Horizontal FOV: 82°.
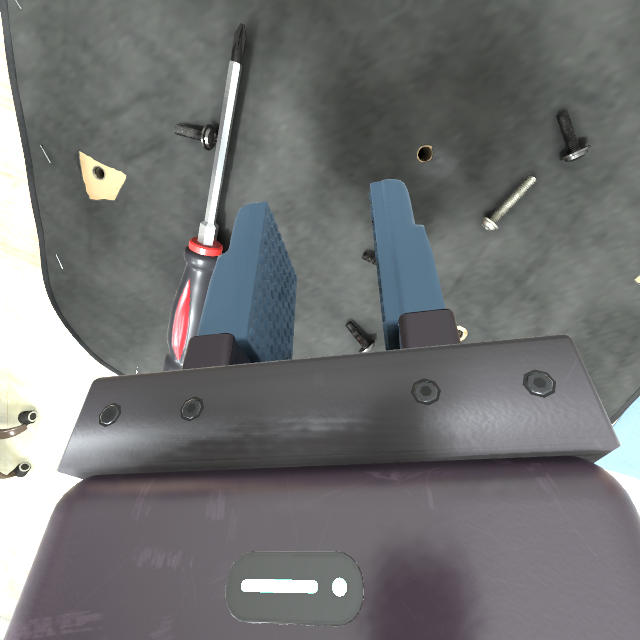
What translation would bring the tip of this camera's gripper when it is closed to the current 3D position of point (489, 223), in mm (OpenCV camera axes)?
(98, -29, 91)

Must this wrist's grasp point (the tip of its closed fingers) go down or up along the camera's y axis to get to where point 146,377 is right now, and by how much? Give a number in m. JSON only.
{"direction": "down", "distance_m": 0.041}

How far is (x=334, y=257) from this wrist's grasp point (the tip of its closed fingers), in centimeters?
12.2

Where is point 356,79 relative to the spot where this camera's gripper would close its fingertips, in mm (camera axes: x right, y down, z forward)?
(17, -105, 76)

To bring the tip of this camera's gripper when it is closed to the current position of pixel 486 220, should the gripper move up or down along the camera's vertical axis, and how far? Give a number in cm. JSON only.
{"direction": "up", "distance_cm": 3.0}

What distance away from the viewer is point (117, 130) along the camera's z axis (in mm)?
231

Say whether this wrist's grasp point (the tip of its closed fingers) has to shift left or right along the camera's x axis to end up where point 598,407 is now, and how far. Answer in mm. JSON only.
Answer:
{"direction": "right", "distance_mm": 39}

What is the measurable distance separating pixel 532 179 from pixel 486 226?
0.112 ft

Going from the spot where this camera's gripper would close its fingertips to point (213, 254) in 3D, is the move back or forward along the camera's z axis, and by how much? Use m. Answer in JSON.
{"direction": "forward", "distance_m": 0.107}

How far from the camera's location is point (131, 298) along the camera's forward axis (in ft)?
0.927

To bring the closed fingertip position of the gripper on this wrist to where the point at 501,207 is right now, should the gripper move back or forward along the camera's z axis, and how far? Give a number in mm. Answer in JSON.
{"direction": "forward", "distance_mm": 89}

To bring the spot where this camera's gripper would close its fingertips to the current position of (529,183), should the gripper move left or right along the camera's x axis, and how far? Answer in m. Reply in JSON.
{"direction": "right", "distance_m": 0.118}

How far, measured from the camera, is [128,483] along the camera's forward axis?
0.065m

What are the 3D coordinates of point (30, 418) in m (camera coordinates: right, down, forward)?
(-1.317, 0.448, 1.667)

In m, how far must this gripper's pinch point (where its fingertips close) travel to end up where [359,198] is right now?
0.116

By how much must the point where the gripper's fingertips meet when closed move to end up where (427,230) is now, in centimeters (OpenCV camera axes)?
(6.6, -2.8, 10.6)

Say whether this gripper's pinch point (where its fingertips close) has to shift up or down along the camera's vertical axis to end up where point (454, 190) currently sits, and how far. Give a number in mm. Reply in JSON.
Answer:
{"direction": "up", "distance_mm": 50}

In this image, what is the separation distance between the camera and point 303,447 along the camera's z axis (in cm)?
6.1
